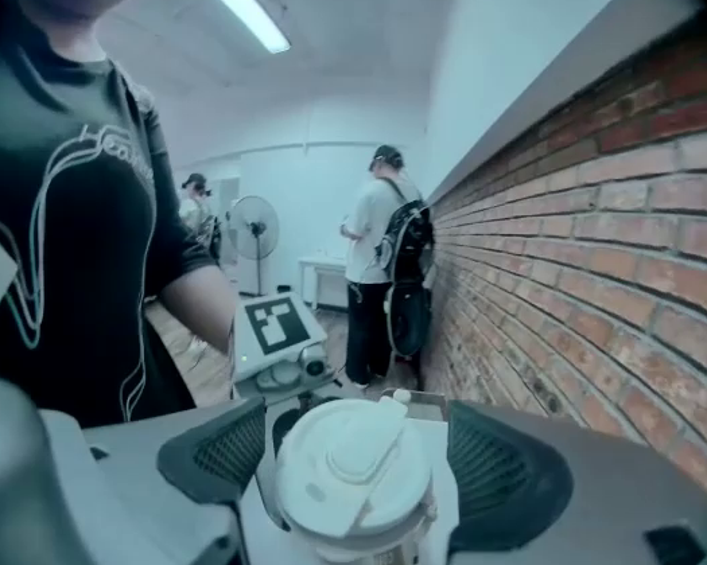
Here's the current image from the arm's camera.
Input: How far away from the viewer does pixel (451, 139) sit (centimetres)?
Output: 89.2 centimetres or so.
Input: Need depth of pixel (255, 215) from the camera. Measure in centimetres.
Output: 236.7 centimetres or so.
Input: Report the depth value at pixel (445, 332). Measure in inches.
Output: 43.1 inches from the camera.
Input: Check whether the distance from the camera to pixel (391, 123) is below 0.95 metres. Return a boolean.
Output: False
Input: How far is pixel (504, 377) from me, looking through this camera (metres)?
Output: 0.463 metres, roughly.
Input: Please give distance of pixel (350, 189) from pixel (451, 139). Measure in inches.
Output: Best guess: 60.2 inches.
